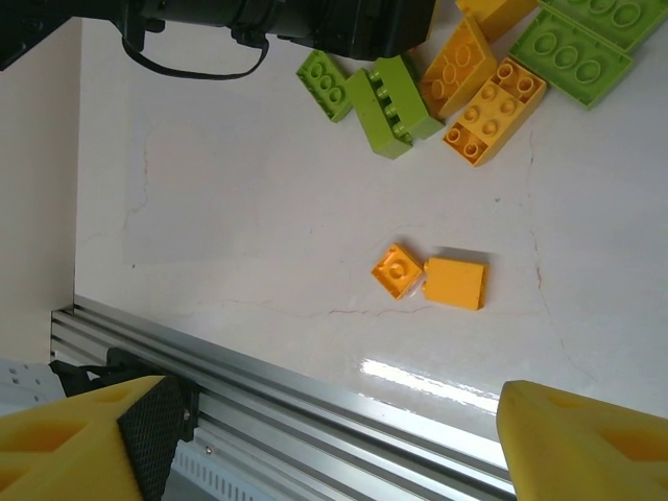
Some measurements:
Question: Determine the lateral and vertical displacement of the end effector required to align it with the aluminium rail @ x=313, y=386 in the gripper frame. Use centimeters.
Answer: Left by 2.0 centimeters, down by 20.9 centimeters

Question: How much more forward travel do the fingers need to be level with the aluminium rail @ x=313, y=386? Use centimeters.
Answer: 21.1 centimeters

